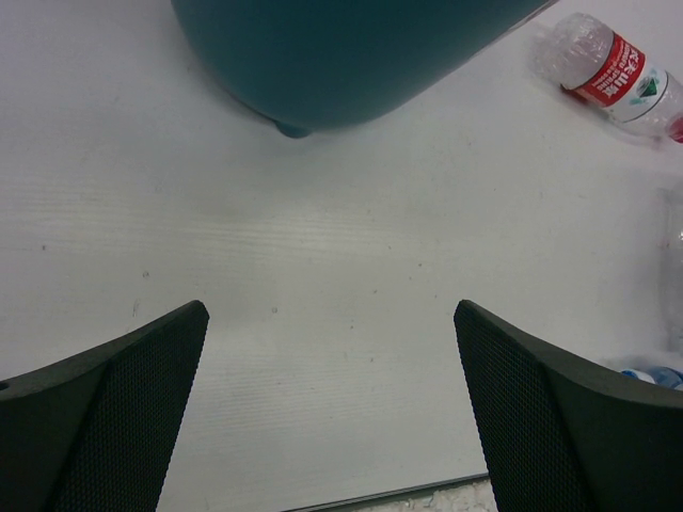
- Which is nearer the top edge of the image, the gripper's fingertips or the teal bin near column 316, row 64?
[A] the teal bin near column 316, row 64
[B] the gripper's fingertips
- A
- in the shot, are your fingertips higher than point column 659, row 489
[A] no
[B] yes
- B
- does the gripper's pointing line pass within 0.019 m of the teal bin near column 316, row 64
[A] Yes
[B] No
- B
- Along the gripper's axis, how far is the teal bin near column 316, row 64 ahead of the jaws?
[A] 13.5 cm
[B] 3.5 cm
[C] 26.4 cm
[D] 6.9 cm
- A
